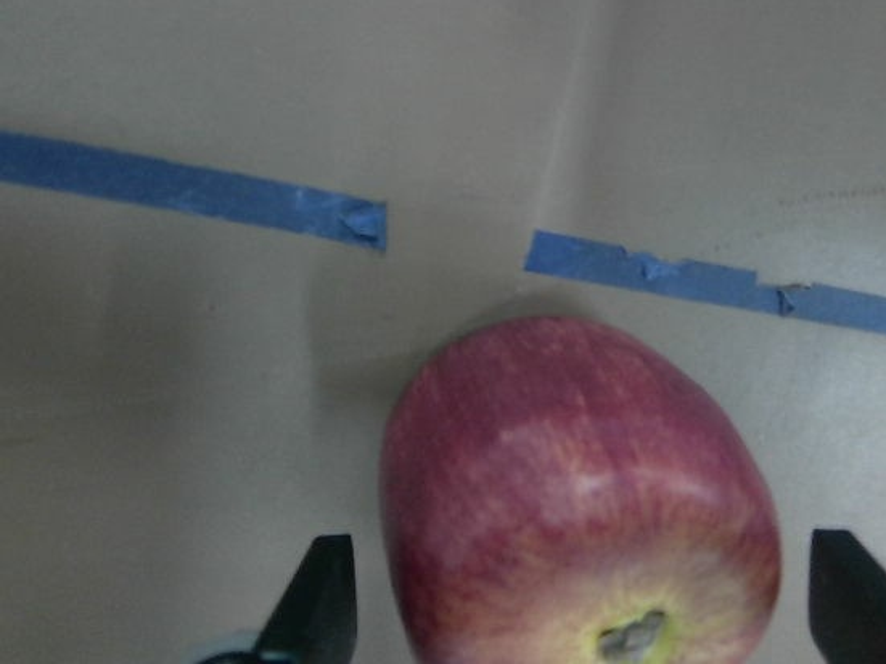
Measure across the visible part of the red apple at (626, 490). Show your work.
Actual size ~ 7.9 cm
Edge pixels: (381, 490), (767, 490)
Size in pixels = 767 - 381 = 386 px
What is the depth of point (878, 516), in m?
0.22
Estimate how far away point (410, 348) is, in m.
0.17
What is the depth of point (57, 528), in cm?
16.3
